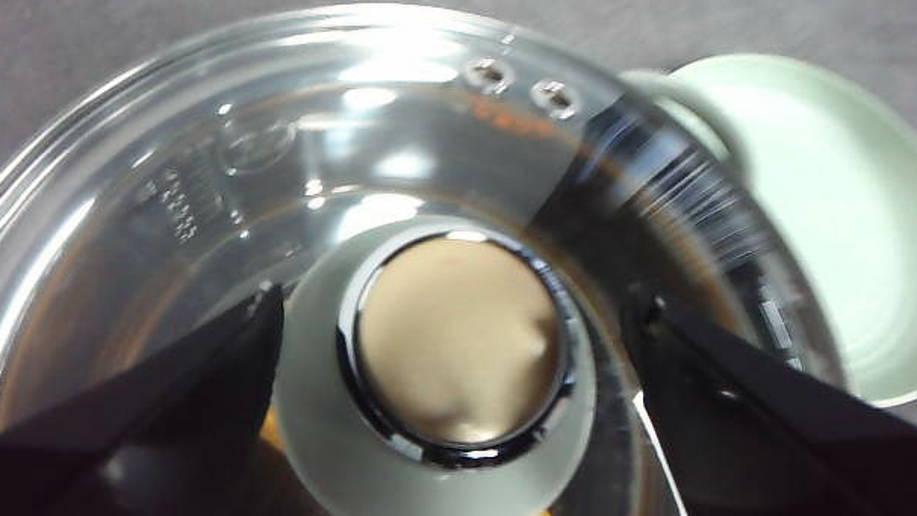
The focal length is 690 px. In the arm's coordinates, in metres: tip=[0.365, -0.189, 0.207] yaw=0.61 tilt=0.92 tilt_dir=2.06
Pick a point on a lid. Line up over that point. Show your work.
Lid: pixel (226, 165)
Where the gripper would land: (454, 304)
Gap right in the picture ≈ -0.062 m
Gap up in the picture ≈ 0.068 m
Picture right, in the arm's axes = (cos(yaw), sin(yaw)) = (cos(0.61), sin(0.61)) = (0.820, 0.573)
Picture up, in the arm's axes = (-sin(yaw), cos(yaw)) = (-0.573, 0.820)
Move = gap right · picture right + gap up · picture up = -0.062 · (0.820, 0.573) + 0.068 · (-0.573, 0.820) = (-0.090, 0.020) m
Goal = tip + move = (0.365, -0.189) + (-0.090, 0.020) = (0.275, -0.169) m
Distance to move = √((-0.090)² + 0.020²) = 0.092 m
Lined up already (within 0.02 m)? 0.092 ≥ 0.02, so no
